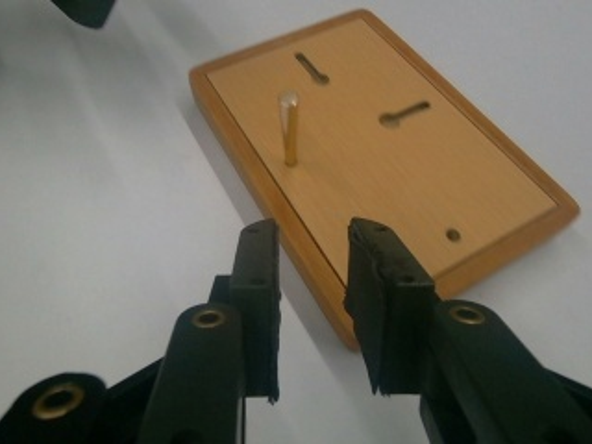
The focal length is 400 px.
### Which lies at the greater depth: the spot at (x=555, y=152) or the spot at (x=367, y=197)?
The spot at (x=555, y=152) sits farther back.

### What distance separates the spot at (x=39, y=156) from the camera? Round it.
It's 21 centimetres away.

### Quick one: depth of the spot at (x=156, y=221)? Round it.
It's 20 centimetres away.

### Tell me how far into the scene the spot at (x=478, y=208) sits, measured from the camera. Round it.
Looks like 18 centimetres.

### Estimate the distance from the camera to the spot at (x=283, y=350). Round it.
Looks like 17 centimetres.

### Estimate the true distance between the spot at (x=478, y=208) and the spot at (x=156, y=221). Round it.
Roughly 15 centimetres.

